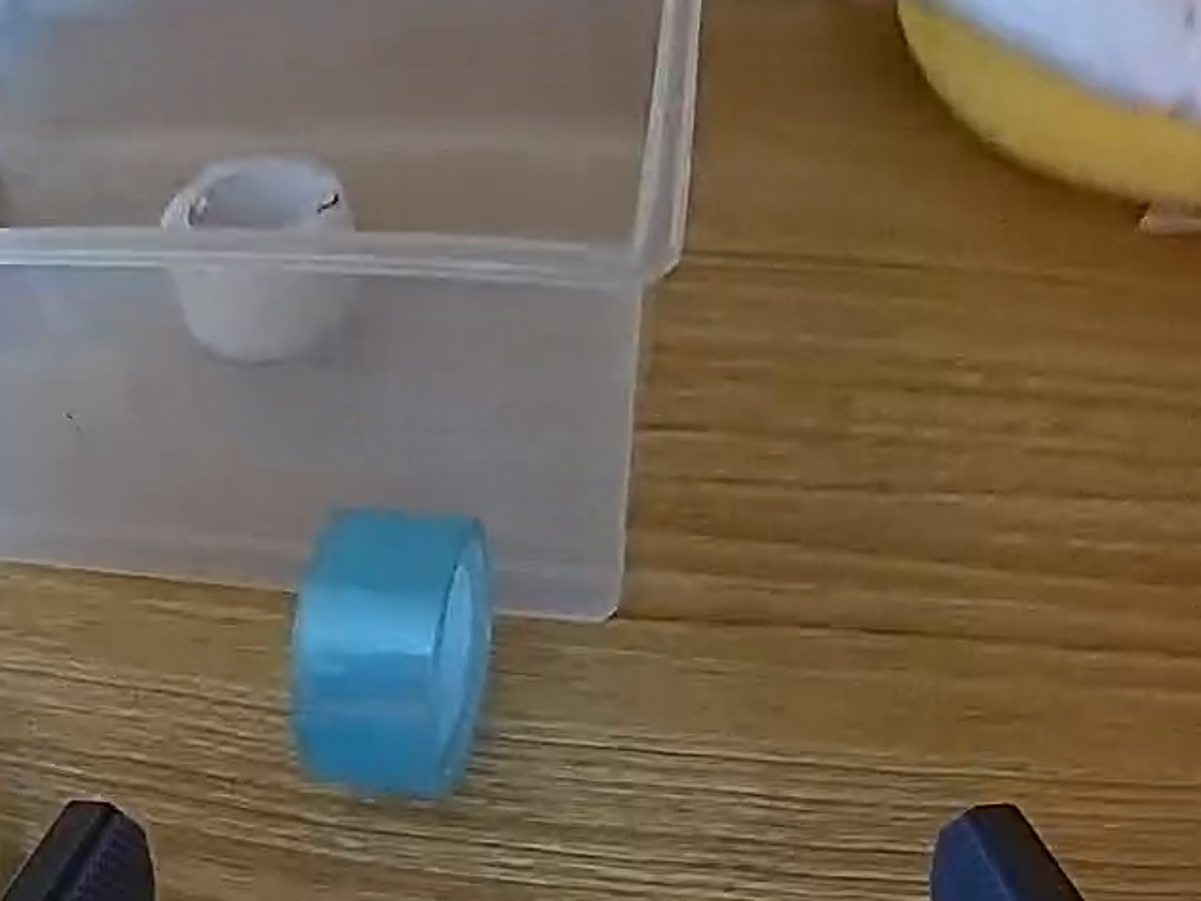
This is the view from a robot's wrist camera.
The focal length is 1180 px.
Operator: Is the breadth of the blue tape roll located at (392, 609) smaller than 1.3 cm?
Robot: nope
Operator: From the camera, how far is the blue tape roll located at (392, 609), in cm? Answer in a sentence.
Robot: Looking through the camera, the blue tape roll located at (392, 609) is about 14.3 cm away.
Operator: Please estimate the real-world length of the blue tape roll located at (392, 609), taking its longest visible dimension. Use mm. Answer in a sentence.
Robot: The estimated length of the blue tape roll located at (392, 609) is 36 mm.
